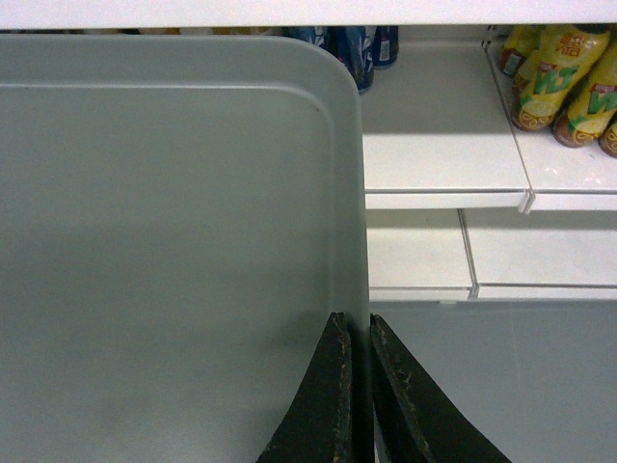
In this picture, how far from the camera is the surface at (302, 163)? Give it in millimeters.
137 mm from the camera.

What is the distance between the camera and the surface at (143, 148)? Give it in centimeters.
13.9 cm, roughly.

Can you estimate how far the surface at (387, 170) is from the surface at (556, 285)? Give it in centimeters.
My estimate is 46.4 cm.

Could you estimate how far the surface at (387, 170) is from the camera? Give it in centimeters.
Depth: 61.4 cm.

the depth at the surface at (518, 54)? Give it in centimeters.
Close to 67.3 cm.

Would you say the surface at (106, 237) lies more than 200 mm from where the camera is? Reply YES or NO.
NO

